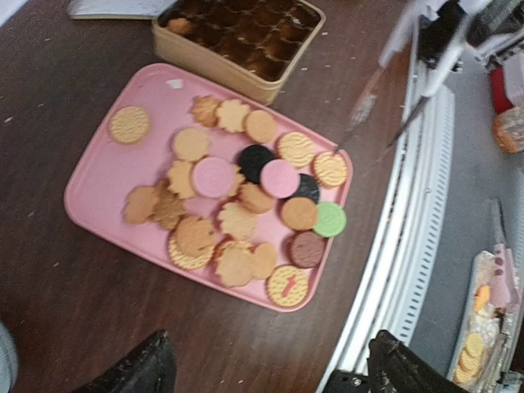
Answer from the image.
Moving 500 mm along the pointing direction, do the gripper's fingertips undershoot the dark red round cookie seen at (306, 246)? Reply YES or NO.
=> NO
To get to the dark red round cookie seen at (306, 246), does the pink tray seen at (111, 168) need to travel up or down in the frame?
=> Down
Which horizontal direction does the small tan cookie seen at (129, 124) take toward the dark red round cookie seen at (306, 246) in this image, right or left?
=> Right
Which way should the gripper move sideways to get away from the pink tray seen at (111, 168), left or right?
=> Right
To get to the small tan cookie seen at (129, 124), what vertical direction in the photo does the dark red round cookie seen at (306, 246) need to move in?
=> Up
